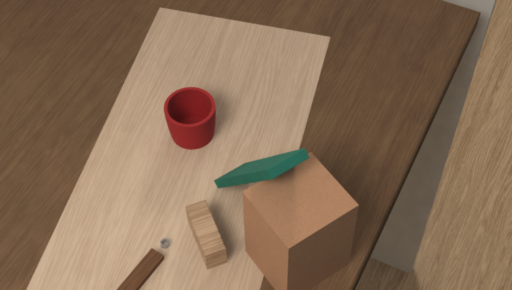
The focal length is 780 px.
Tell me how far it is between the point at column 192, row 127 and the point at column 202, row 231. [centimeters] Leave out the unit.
13
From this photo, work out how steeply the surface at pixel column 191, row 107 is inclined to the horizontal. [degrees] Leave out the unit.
84
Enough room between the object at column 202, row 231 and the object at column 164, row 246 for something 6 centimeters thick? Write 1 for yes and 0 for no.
0
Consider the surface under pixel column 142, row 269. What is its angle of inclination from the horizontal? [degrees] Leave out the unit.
0
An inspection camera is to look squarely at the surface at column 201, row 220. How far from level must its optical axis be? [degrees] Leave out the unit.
90
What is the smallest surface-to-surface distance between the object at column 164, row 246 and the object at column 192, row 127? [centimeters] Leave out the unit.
12
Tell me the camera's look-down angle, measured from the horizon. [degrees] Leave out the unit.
53
